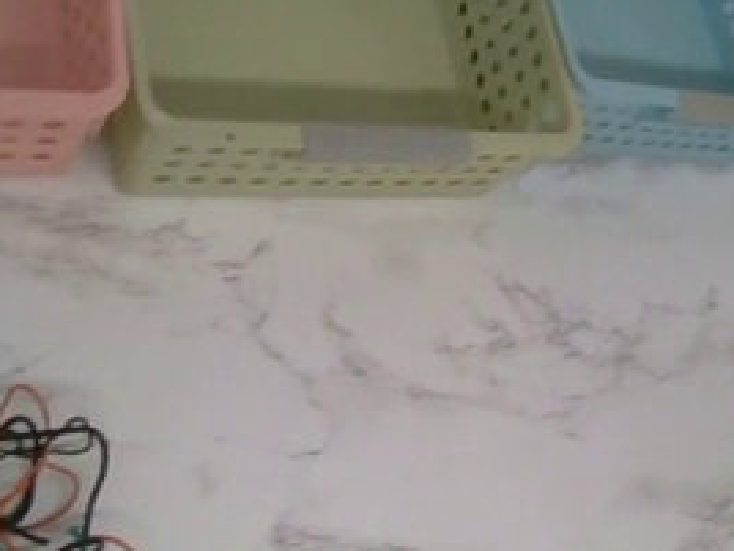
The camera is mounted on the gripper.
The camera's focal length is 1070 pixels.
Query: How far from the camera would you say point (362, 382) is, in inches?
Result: 19.5 inches or so.
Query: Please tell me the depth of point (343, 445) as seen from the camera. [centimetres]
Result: 48.0 centimetres or so.
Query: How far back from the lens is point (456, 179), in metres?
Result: It's 0.526 metres away.
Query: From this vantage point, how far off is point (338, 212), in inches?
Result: Approximately 20.7 inches.
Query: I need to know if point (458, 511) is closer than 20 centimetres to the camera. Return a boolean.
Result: False
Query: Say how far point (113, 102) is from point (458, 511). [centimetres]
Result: Around 23.8 centimetres.
